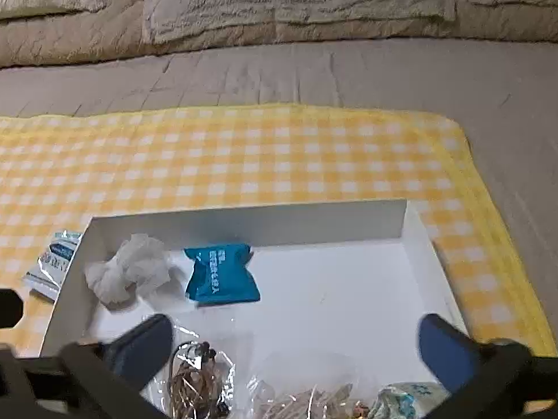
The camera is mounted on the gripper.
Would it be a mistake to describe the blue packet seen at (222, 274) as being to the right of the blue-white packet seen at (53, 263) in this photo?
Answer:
no
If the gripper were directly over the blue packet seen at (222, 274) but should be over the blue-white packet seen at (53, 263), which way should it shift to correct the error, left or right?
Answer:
left
